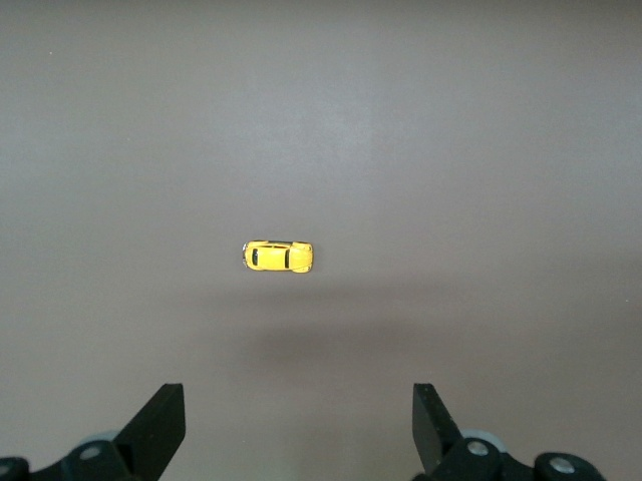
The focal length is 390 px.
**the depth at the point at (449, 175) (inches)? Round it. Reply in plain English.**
The depth of the point at (449, 175) is 24 in.

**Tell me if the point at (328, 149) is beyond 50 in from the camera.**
No

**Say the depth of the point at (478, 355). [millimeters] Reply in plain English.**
The distance between the lens and the point at (478, 355) is 644 mm.

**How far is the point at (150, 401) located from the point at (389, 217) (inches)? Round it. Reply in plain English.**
The direct distance between the point at (150, 401) and the point at (389, 217) works out to 20 in.

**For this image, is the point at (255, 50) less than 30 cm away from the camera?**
No

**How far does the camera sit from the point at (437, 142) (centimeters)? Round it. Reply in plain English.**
The z-distance from the camera to the point at (437, 142) is 60 cm.

